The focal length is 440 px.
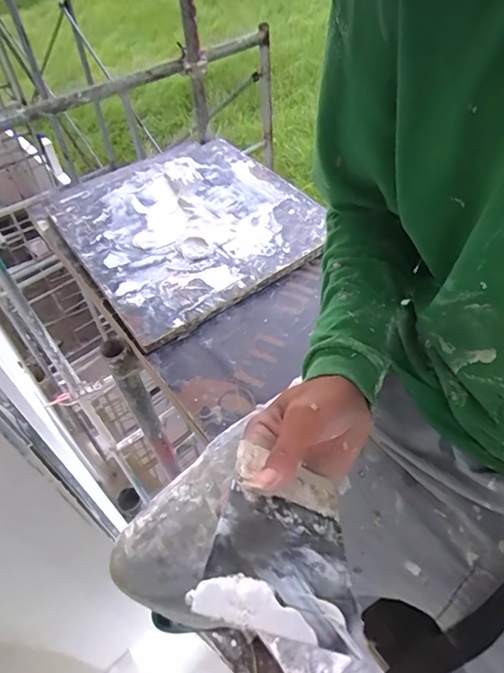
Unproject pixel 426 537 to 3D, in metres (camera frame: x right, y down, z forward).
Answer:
(0.152, 0.175, 0.383)

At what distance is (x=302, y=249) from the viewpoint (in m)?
0.741

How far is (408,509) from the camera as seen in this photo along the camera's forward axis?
1.303ft

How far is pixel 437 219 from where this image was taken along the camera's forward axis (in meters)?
0.301

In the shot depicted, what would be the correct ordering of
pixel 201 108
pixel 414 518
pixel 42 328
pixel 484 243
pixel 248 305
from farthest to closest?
pixel 42 328 → pixel 201 108 → pixel 248 305 → pixel 414 518 → pixel 484 243

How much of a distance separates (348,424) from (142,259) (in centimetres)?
53.5

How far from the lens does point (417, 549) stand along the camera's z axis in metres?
0.381

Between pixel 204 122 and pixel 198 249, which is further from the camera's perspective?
pixel 204 122

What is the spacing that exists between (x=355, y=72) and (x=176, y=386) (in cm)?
44.4

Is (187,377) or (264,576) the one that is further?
(187,377)

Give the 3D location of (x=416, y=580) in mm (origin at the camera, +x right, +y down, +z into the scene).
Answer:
(140, 207, 374)

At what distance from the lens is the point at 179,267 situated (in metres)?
0.721

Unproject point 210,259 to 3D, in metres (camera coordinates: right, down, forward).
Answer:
(-0.069, -0.128, 0.731)

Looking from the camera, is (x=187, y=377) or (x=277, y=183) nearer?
(x=187, y=377)

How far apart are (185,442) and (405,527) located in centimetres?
71.9

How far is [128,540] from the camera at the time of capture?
18.43 inches

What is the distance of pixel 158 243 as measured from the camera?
2.486ft

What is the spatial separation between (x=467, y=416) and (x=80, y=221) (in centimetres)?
70.9

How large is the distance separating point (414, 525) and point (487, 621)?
8.2 cm

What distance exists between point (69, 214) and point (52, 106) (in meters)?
0.667

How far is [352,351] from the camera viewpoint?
337 millimetres

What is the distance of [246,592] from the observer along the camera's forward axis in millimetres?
220

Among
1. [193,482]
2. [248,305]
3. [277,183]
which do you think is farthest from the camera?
[277,183]
